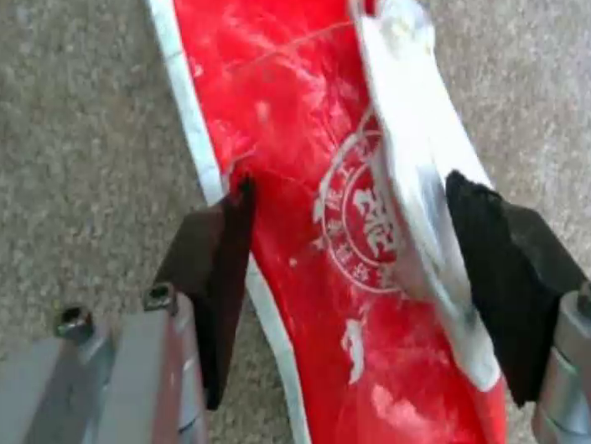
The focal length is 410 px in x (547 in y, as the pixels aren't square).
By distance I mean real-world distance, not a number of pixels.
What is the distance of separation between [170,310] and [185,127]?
0.199ft

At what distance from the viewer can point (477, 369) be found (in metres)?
0.125

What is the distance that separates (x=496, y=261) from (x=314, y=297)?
0.183 feet

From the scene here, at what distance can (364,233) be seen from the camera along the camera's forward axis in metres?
0.130

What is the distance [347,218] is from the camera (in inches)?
5.10

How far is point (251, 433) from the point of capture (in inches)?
5.61

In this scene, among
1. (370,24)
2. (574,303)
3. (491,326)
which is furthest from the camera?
(370,24)

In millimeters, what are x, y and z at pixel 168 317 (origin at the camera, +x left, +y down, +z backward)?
(23, 13, -77)

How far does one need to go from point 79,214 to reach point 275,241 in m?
0.058

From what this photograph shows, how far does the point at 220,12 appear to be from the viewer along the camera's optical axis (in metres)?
0.125

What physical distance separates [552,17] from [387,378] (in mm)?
154

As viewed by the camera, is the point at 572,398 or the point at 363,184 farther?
the point at 363,184

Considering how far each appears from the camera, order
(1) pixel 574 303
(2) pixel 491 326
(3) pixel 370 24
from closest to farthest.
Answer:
(1) pixel 574 303 → (2) pixel 491 326 → (3) pixel 370 24

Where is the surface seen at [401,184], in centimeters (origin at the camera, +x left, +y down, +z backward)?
(-3.3, -0.9, -12.5)

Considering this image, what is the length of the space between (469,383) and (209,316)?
0.088 m

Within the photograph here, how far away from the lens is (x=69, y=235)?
0.400ft

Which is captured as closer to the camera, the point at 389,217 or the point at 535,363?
the point at 535,363

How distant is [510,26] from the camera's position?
176 millimetres

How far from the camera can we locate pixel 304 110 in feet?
0.416

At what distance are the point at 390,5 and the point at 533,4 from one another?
9.7 cm

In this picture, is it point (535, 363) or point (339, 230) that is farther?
point (339, 230)

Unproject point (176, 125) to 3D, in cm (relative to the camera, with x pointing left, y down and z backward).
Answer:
(3.7, -2.3, -13.1)

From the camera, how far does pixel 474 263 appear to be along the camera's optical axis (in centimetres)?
11.4
